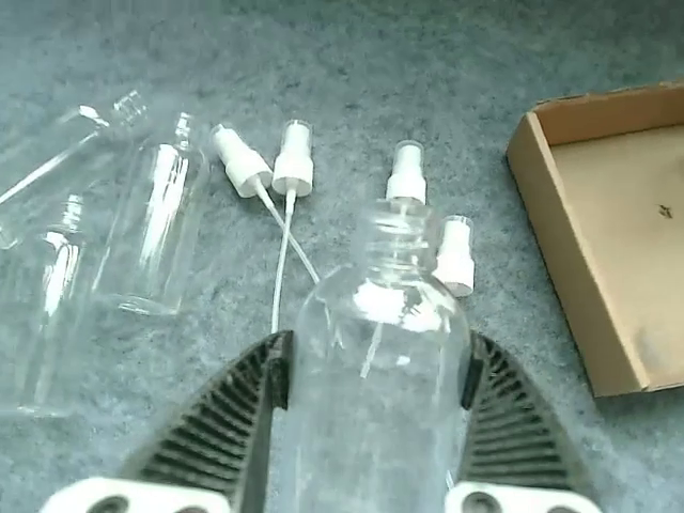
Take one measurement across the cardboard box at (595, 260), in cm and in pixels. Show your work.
Physical size ≈ 16.2 cm
Endpoints: (595, 94), (595, 397)
Size in the image = 397 - 94 = 303 px
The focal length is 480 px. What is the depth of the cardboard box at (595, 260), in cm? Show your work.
Depth = focal length · physical size / size in the image = 480 · 16.2 / 303 = 25.7 cm
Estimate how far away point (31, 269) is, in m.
0.264
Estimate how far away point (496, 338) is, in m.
0.257
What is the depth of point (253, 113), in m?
0.302
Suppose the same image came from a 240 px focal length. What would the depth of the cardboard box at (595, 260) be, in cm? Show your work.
Depth = focal length · physical size / size in the image = 240 · 16.2 / 303 = 12.8 cm
